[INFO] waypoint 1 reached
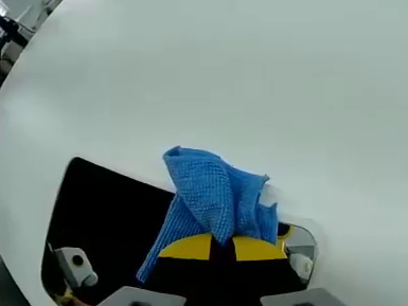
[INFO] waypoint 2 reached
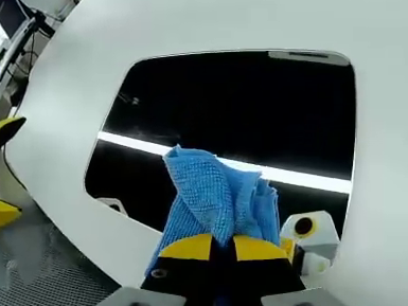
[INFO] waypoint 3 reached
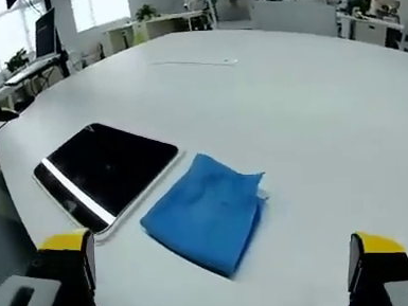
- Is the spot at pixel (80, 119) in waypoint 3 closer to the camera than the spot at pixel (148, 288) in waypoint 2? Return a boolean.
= false
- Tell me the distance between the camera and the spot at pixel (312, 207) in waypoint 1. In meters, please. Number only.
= 0.126
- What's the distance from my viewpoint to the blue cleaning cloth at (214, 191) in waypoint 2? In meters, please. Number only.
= 0.111
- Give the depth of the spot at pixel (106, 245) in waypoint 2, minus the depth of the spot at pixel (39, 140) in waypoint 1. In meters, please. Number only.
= -0.070
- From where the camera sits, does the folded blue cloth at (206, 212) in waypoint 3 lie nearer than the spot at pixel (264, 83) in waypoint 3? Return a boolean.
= true
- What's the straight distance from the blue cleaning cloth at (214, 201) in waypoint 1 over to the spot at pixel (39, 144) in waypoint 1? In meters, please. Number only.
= 0.269
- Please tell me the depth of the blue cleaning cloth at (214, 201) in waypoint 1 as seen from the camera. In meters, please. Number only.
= 0.109
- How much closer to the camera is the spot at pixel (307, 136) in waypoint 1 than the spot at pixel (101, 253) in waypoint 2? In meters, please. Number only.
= 0.037
